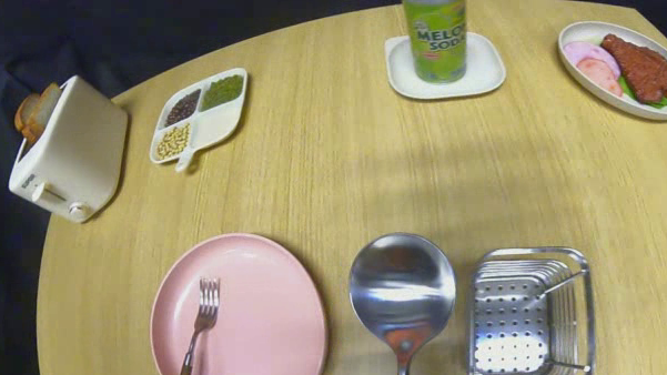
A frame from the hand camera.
the pink plate near (x=262, y=351) z distance from camera = 31 cm
the worktop near (x=462, y=173) z distance from camera = 34 cm
estimated depth of pixel (x=145, y=230) = 44 cm
deeper object, pixel (x=466, y=97) vs the fork near (x=193, y=353) = Pixel (x=466, y=97)
range pixel (x=391, y=365) to the fork near (x=193, y=353) = 20 cm
pixel (x=143, y=364) range from camera = 35 cm
farther from lens, pixel (x=334, y=164) or pixel (x=391, y=365) = Pixel (x=334, y=164)
nearer the camera, pixel (x=158, y=209) or pixel (x=597, y=245) = Pixel (x=597, y=245)
